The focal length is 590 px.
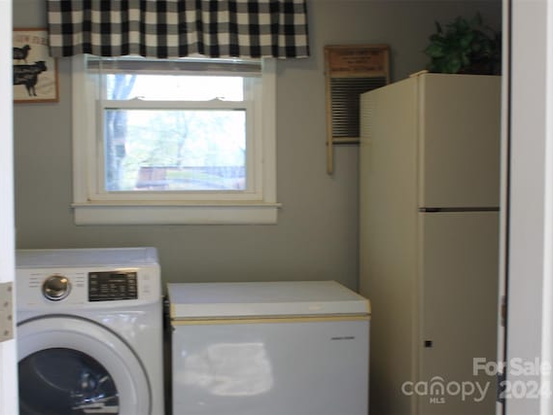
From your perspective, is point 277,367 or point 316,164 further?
point 316,164

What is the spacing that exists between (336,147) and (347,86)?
315 millimetres

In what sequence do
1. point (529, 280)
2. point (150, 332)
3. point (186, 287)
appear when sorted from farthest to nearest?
point (186, 287)
point (150, 332)
point (529, 280)

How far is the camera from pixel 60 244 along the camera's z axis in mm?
2857

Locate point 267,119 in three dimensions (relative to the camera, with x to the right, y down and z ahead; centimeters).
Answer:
(-4, -44, 299)

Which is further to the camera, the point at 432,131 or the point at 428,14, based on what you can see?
the point at 428,14

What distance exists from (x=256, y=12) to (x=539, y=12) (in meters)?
2.02

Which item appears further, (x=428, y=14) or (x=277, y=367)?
(x=428, y=14)

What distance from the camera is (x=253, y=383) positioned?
2.34m

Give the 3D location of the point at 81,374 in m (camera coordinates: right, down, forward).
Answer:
(-0.74, 0.63, 2.22)

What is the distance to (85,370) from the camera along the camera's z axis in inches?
87.4

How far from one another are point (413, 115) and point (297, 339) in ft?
3.33

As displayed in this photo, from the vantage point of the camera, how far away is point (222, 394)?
7.62ft

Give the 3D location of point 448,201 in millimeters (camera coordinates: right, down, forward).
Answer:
(698, -24, 2431)

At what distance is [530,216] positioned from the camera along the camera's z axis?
41.1 inches

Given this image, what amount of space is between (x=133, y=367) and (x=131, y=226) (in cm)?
89

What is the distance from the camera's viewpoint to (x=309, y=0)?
9.82 ft

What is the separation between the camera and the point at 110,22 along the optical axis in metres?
2.76

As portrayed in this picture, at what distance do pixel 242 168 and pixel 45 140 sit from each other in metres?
0.97

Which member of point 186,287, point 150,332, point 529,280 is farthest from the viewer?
point 186,287

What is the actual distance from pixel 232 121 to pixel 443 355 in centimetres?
151

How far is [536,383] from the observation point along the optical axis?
3.39 ft

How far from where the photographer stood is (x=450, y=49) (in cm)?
255
